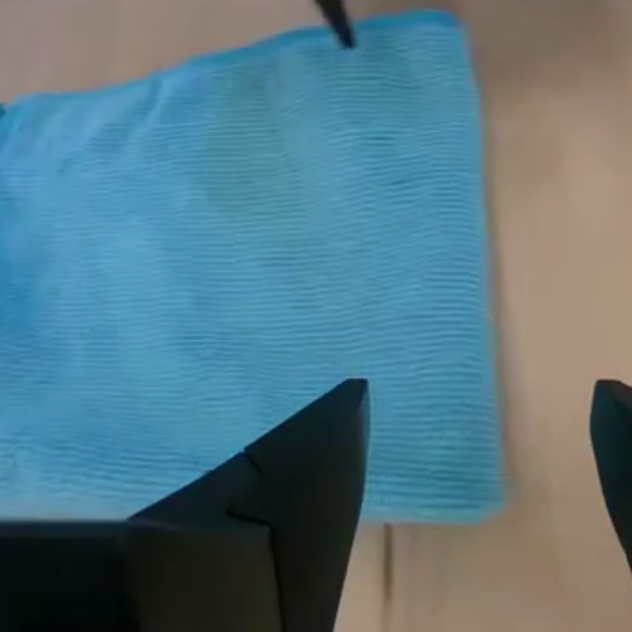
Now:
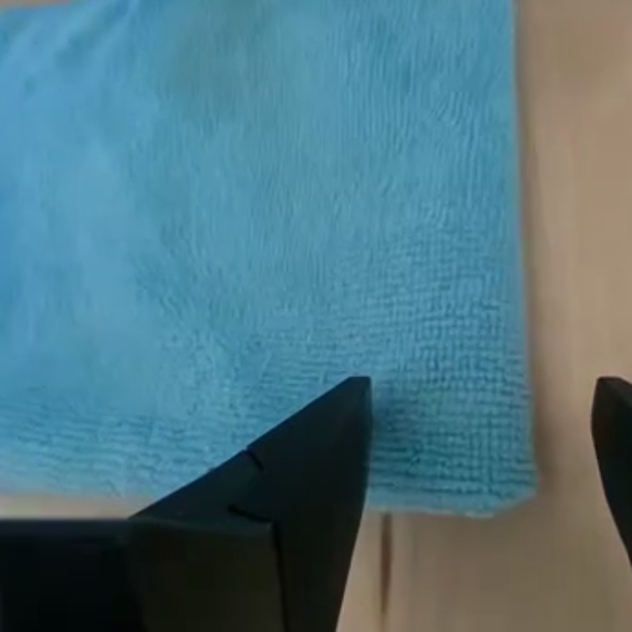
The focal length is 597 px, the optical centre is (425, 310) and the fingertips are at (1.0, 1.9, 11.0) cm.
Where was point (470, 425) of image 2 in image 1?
[455, 455]
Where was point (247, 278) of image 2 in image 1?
[270, 339]
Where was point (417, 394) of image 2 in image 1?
[413, 432]
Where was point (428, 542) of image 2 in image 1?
[424, 555]
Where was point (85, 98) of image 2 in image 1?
[121, 181]
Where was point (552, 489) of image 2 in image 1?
[519, 510]
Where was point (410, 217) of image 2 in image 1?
[406, 293]
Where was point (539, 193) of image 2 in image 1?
[503, 277]
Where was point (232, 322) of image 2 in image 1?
[261, 376]
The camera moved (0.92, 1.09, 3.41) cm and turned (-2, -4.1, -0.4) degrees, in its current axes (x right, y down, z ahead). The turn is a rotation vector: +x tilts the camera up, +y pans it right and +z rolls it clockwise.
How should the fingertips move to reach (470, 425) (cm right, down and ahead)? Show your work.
Match in image 1: (455, 455)
Lens distortion: small
Without the rotation = (455, 455) rotated by (2, 4.1, 0.4) degrees = (497, 434)
Disparity in x = 497 - 470 = 27 px
Pixels from centre = 497 - 425 = 72 px
Depth = (focal length * move right - pixels from centre * move ahead) / disparity = (597 * 0.92 - 72 * 3.41) / 27 = (549.24 - 245.52) / 27 = 303.72 / 27 = 11.2 cm
Right of the camera = (x - centre x) * depth / focal length = (470 - 425) * 11.2 / 597 = 0.8 cm
Down from the camera = (y - centre y) * depth / focal length = (425 - 310) * 11.2 / 597 = 2.2 cm
Offset = (right, down, depth) - fingertips = (0.8, 2.2, 11.2) - (1.0, 1.9, 11.0) = (-0.2, 0.3, 0.2) cm
If I closed now, would that point be between the fingertips? yes
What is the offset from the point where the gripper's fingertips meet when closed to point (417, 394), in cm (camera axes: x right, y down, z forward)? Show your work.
Match in image 1: (413, 432)
Lens distortion: small
Without the rotation = (413, 432) rotated by (2, 4.1, 0.4) degrees = (455, 411)
Disparity in x = 455 - 417 = 38 px
Pixels from centre = 455 - 425 = 30 px
Depth = (focal length * move right - pixels from centre * move ahead) / disparity = (597 * 0.92 - 30 * 3.41) / 38 = (549.24 - 102.3) / 38 = 446.94 / 38 = 11.8 cm
Right of the camera = (x - centre x) * depth / focal length = (417 - 425) * 11.8 / 597 = -0.2 cm
Down from the camera = (y - centre y) * depth / focal length = (394 - 310) * 11.8 / 597 = 1.7 cm
Offset = (right, down, depth) - fingertips = (-0.2, 1.7, 11.8) - (1.0, 1.9, 11.0) = (-1.2, -0.2, 0.8) cm
If I closed now, would that point be between the fingertips? maybe
